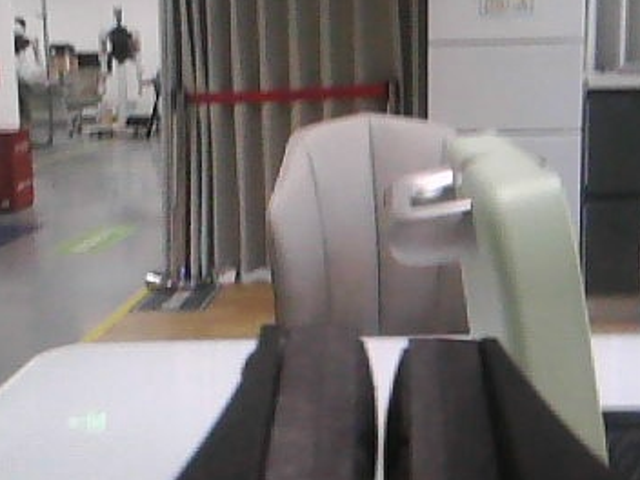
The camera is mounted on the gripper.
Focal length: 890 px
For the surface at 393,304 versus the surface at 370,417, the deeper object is the surface at 393,304.
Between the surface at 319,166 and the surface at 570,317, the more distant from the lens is the surface at 319,166.
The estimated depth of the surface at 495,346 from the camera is 11 centimeters.
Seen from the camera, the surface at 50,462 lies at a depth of 67 centimeters.
